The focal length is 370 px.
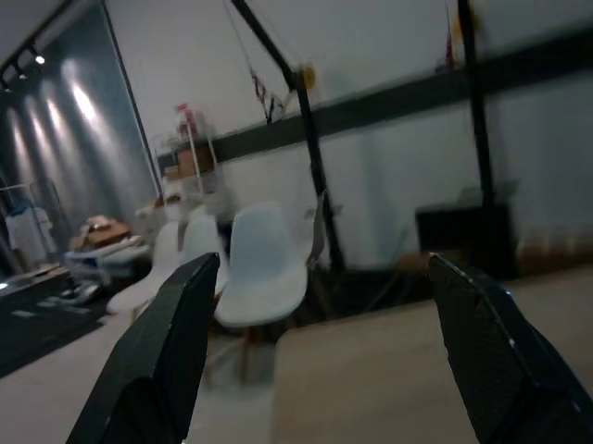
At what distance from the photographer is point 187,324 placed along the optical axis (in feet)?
0.268

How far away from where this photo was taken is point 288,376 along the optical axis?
0.555 m

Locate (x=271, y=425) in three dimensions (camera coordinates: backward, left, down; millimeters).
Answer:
(-467, 29, 253)

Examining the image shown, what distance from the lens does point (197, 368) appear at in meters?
0.086

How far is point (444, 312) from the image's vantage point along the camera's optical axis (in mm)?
101

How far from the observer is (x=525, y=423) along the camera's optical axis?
69mm

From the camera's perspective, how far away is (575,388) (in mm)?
65

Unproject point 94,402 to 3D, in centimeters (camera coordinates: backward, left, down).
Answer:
(-6.3, 3.4, 3.0)

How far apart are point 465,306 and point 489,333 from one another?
1.1cm

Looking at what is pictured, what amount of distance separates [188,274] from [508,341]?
0.072 meters

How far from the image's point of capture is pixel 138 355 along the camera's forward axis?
6.9 centimetres

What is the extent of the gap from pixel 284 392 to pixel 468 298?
1.612 feet

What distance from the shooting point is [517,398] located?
69 millimetres

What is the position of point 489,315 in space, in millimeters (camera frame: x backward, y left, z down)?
(-79, -41, 19)

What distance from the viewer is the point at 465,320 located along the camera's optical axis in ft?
0.289
